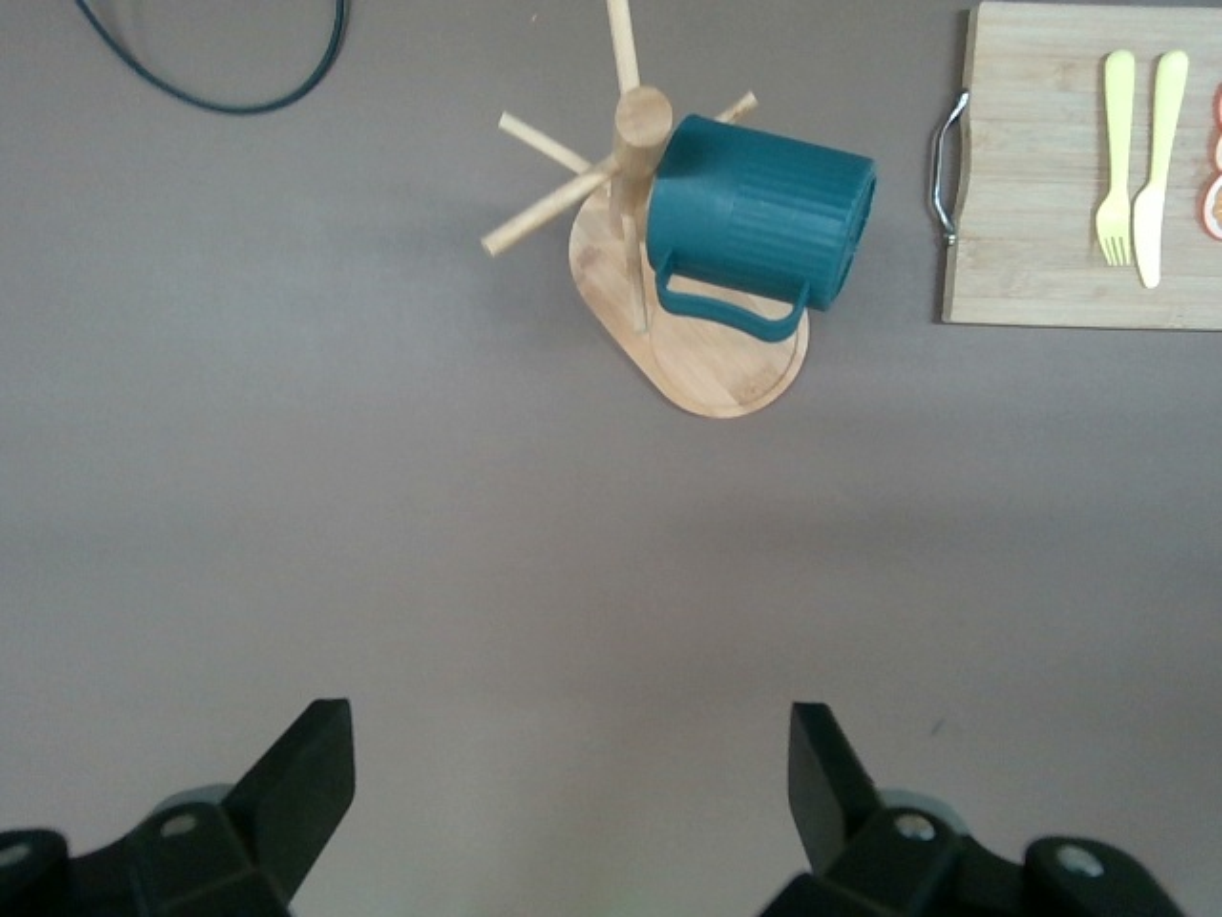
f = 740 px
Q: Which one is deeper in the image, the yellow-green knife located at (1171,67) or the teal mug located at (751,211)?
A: Farther: the yellow-green knife
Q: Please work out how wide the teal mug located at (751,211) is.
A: 3.8 in
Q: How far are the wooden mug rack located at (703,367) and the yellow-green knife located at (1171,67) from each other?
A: 16.5 in or so.
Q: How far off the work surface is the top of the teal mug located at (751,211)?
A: It reaches 10.7 in.
